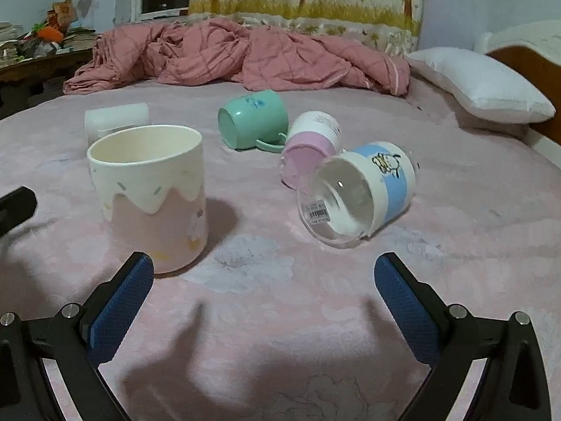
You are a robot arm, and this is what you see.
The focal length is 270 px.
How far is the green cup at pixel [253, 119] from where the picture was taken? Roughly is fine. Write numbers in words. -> three hundred ninety-seven millimetres
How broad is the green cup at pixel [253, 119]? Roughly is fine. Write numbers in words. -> one hundred fifteen millimetres
